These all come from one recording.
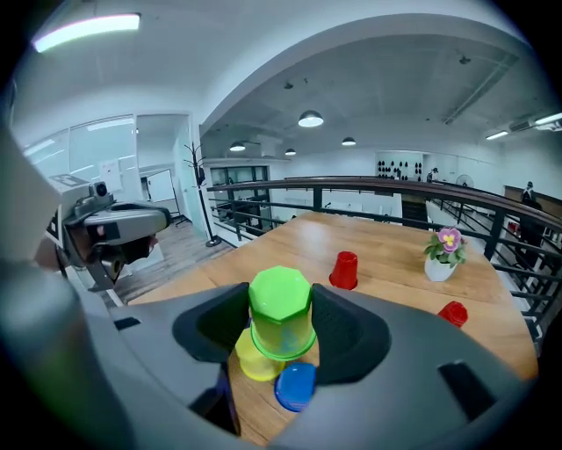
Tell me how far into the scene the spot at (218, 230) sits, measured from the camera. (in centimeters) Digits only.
254
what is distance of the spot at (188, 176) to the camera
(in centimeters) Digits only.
214
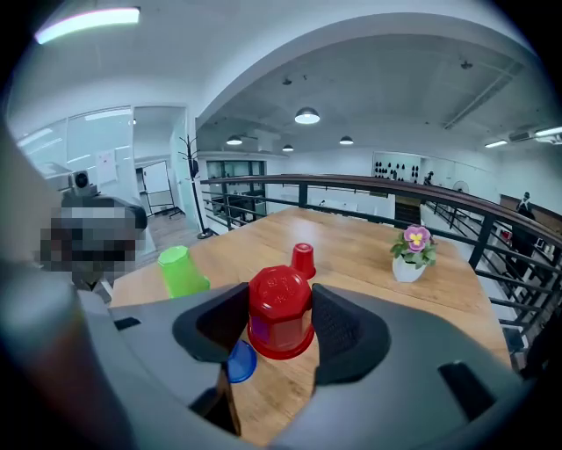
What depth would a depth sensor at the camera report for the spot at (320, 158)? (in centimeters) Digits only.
550
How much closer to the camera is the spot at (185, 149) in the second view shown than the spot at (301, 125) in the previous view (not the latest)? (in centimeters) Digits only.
57
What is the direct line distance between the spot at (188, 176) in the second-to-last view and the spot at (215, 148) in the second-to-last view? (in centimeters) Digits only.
289
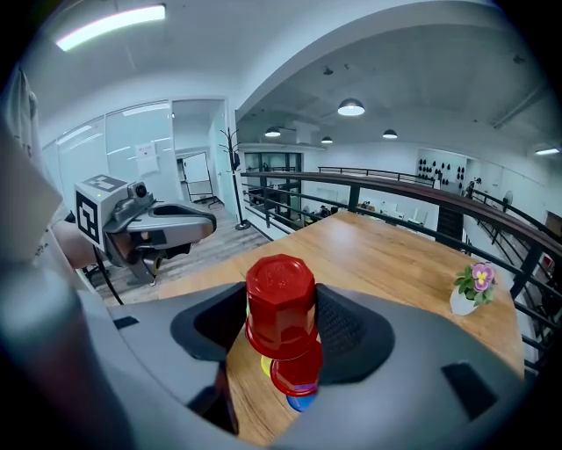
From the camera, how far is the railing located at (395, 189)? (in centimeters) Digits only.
61
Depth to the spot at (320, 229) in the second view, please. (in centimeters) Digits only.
58
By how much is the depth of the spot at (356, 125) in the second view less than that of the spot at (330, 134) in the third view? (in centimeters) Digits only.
130
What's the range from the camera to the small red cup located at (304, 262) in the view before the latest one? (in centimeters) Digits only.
30
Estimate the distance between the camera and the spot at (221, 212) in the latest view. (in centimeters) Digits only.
327
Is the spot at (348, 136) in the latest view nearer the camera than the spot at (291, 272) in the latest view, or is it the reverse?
spot at (291, 272) in the latest view
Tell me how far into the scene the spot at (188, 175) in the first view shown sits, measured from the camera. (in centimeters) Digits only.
214
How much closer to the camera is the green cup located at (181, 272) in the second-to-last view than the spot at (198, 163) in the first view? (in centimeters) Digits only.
168
